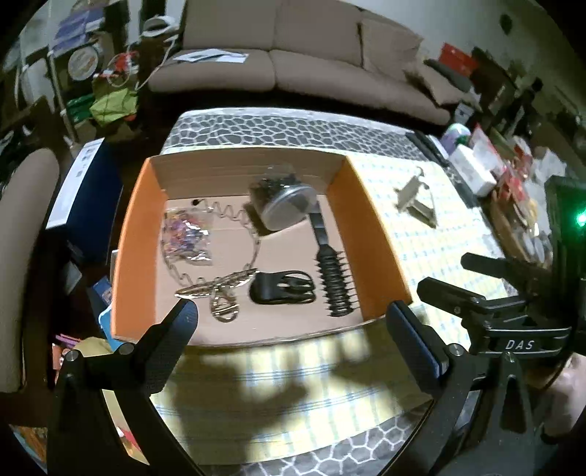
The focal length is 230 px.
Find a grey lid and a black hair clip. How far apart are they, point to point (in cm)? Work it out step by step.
Grey lid: at (284, 207), depth ≈ 28.8 cm
Black hair clip: at (282, 292), depth ≈ 26.3 cm
Gap across the image ≈ 10.4 cm
Depth gap = 28.8 - 26.3 = 2.5 cm
Distance = √(gap across the image² + depth gap²) = √(10.4² + 2.5²) = 10.7 cm
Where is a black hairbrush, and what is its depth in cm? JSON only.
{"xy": [329, 271], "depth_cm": 30.7}
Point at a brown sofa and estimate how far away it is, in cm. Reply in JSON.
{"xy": [293, 66], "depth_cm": 90.8}
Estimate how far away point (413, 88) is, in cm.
120.8
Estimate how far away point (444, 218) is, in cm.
44.7
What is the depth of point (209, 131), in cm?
45.4
